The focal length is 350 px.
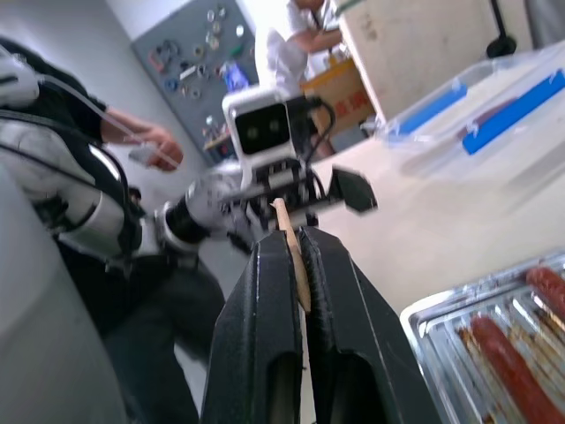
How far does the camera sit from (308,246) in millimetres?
83

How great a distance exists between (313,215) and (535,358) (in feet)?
0.542

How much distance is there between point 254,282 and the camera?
0.068m

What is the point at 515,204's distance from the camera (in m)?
0.347

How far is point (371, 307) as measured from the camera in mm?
65

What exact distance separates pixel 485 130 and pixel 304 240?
0.390 m

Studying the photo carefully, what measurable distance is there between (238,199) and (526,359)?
0.211m

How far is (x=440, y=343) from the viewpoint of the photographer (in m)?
0.236

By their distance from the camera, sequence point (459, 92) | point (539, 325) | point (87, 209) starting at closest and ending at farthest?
point (539, 325) < point (87, 209) < point (459, 92)

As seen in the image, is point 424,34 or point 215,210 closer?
point 215,210

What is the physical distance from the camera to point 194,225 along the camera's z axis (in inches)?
14.74

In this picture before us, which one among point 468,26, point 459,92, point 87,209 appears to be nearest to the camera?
point 87,209

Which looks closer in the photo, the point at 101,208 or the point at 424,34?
the point at 101,208

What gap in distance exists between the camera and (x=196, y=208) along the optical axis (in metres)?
0.361

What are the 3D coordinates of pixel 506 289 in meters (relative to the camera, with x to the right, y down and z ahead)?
(0.164, 0.056, 0.247)

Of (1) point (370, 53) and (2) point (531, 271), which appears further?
(1) point (370, 53)

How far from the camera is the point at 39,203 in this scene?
30.3 centimetres

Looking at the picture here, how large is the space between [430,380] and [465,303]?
69 mm

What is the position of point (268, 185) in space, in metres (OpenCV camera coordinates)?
(-0.007, -0.019, 0.263)

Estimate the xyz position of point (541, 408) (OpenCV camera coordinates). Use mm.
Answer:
(137, 102, 180)

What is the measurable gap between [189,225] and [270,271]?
0.319 m

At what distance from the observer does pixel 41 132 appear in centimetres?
29.9

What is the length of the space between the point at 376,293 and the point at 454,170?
45.0 centimetres
